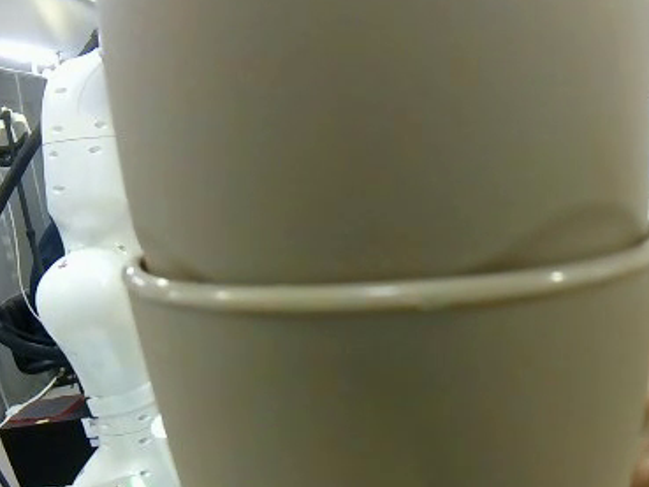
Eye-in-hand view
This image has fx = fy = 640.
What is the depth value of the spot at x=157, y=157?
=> It's about 2.6 inches away.
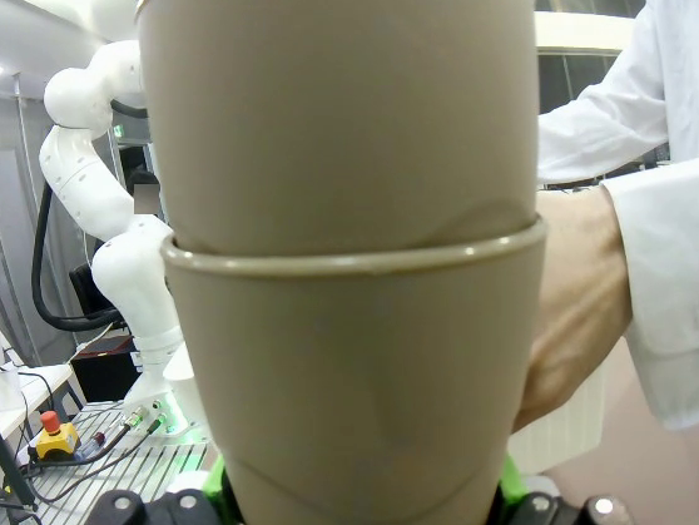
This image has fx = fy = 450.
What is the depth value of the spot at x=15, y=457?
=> It's about 26.4 inches away.
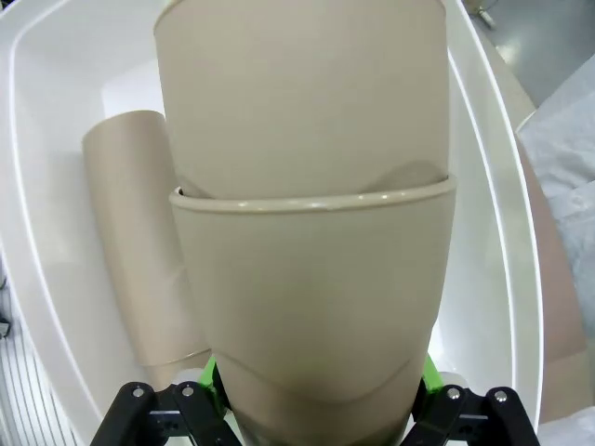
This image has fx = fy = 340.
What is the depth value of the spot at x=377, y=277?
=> It's about 2.5 inches away.
